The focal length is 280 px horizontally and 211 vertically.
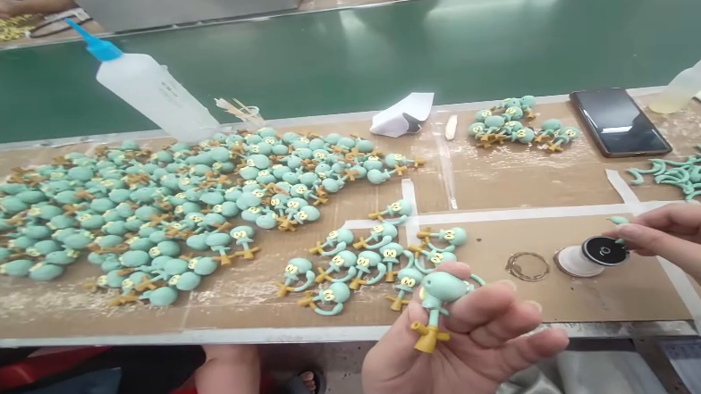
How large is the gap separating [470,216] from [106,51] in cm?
49.0

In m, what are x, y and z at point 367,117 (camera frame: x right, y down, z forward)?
(0.032, -0.168, 0.470)

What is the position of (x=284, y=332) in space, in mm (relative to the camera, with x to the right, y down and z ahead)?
(-64, 180, 287)

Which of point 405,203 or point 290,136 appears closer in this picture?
point 405,203

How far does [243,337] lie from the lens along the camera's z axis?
0.293 meters

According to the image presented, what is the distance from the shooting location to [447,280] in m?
0.146

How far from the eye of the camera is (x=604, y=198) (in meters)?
0.286

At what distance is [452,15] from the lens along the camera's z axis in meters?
1.284

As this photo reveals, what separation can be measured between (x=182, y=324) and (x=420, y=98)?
0.518m

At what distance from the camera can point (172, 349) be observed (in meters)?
0.514

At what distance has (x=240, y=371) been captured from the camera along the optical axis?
604 mm

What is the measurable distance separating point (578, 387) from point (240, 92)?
4.467 ft

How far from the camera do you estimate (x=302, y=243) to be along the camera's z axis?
0.348m

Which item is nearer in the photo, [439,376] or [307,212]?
[439,376]

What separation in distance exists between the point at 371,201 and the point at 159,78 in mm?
353

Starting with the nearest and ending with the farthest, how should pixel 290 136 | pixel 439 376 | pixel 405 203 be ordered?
pixel 439 376 < pixel 405 203 < pixel 290 136

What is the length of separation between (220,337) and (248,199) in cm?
19.7

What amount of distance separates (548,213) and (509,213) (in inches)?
1.64

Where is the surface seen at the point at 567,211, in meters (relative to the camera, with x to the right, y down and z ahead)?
(0.244, 0.022, 0.284)

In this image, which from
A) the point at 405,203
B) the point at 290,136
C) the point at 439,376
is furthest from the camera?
the point at 290,136

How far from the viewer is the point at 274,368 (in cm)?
74.7

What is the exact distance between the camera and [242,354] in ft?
1.965

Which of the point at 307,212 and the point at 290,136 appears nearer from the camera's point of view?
the point at 307,212
